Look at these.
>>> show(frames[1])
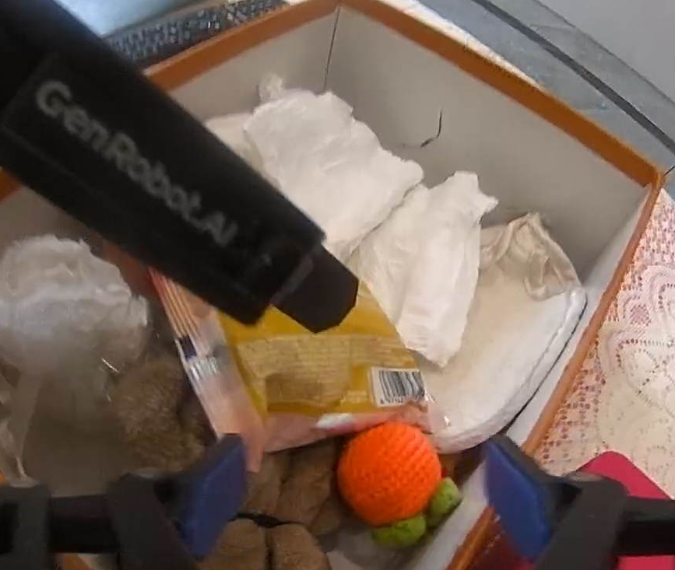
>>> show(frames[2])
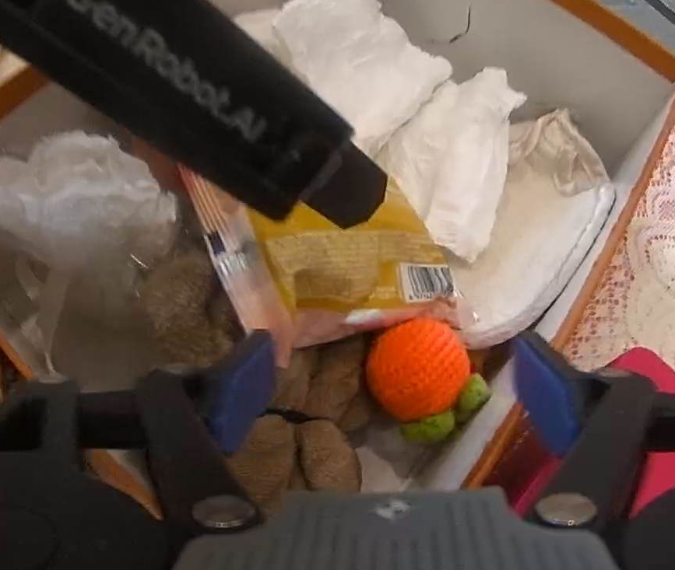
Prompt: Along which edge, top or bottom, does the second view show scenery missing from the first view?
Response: bottom

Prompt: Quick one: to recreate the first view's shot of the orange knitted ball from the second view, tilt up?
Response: yes

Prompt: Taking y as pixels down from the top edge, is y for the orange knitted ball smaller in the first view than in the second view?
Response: no

